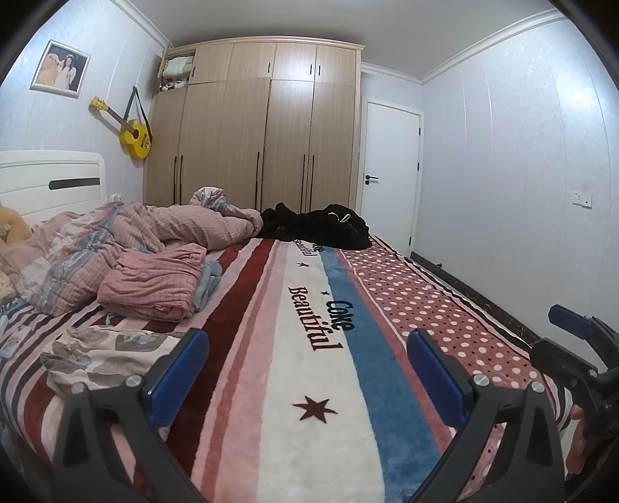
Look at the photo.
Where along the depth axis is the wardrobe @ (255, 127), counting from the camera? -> About 73.6 in from the camera.
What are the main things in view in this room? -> Bed, blankets, dark clothing or cloth, wardrobe, door, guitar, framed photo, gripper jaws
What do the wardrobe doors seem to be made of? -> They seem to be made of light wood or a wood-look board.
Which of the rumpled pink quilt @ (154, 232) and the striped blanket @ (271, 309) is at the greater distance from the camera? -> It would be the rumpled pink quilt.
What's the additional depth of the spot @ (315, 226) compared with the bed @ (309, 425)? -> About 36.1 in further away.
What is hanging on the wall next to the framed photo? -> A yellow guitar
